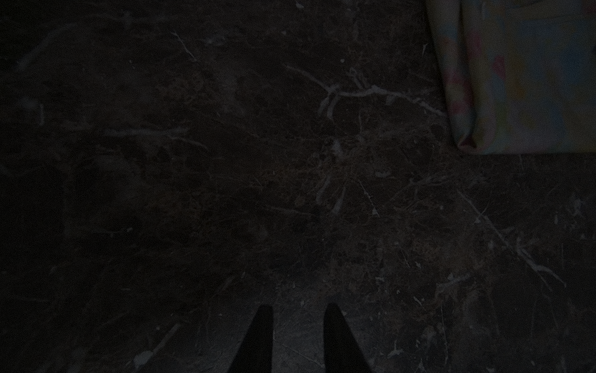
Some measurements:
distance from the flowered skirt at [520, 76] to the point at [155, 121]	348 mm.
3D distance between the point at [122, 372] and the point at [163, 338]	24 mm.
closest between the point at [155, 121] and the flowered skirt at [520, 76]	The point at [155, 121].
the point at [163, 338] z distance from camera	133 mm.
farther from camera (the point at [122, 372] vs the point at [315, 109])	The point at [315, 109].
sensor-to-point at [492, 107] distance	210 mm.
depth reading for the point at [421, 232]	200 mm.
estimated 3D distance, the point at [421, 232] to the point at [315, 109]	137 mm.
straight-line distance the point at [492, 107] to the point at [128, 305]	320 mm.
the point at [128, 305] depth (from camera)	130 mm.
